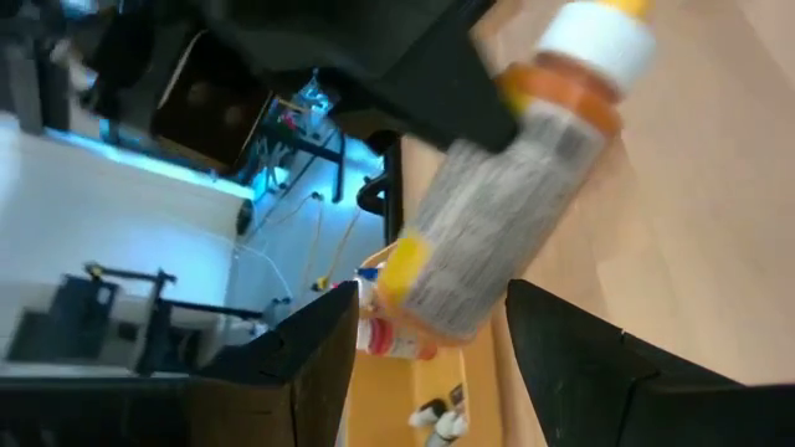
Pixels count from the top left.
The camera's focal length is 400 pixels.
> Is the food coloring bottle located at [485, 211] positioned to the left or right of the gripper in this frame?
right
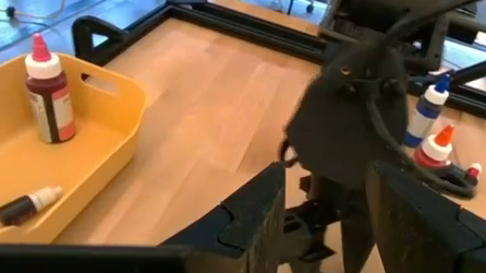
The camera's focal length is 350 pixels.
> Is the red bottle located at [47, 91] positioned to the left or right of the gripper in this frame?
left
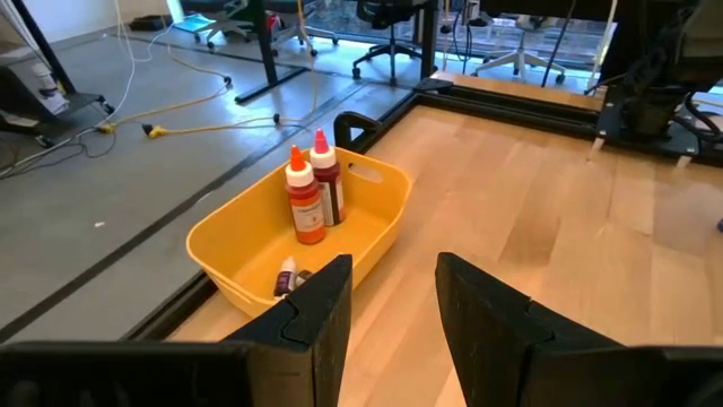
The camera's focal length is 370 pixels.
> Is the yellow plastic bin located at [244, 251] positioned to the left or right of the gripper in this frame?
left
